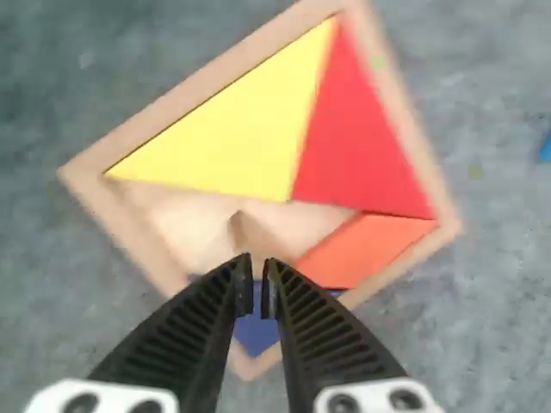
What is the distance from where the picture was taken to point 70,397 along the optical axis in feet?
0.231

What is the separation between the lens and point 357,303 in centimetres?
19.2

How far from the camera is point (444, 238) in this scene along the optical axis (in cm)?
19.4

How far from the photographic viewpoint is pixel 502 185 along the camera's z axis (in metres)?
0.201

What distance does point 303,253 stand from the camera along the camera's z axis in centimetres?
18.2

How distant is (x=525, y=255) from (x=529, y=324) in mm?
50

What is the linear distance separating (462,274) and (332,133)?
115mm

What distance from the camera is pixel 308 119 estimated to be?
0.158 meters

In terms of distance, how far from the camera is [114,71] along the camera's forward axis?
0.478 feet

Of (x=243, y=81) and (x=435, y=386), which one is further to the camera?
(x=435, y=386)

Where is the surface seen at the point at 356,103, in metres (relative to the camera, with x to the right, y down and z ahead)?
(0.035, -0.041, 0.161)

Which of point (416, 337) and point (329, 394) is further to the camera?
point (416, 337)

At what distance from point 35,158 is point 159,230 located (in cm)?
5.3

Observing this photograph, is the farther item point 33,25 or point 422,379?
point 422,379

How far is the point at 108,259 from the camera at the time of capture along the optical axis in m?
0.164

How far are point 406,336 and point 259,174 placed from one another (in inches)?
5.06

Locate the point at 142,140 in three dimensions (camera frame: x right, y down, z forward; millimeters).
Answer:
(-49, -24, 148)

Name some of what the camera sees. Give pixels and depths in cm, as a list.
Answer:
- red triangle (353, 155): 16.7 cm
- yellow triangle (233, 129): 15.1 cm
- wooden tray (93, 186): 14.8 cm
